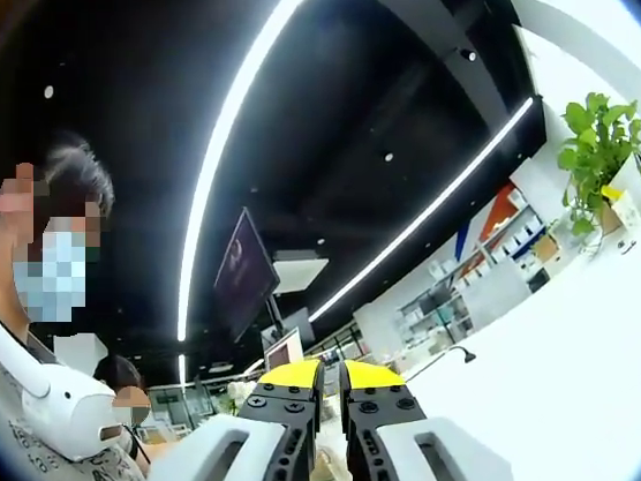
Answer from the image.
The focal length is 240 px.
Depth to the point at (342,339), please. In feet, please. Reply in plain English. Somewhere near 17.0 ft.
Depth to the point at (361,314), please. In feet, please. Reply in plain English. Somewhere near 17.8 ft.
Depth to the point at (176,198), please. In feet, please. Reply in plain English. Somewhere near 7.6 ft.
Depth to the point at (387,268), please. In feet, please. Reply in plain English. Somewhere near 17.3 ft.
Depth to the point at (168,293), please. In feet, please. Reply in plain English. Somewhere near 11.1 ft.
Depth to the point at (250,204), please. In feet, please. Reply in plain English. Somewhere near 9.4 ft.
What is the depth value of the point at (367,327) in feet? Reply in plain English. The depth is 17.2 ft.
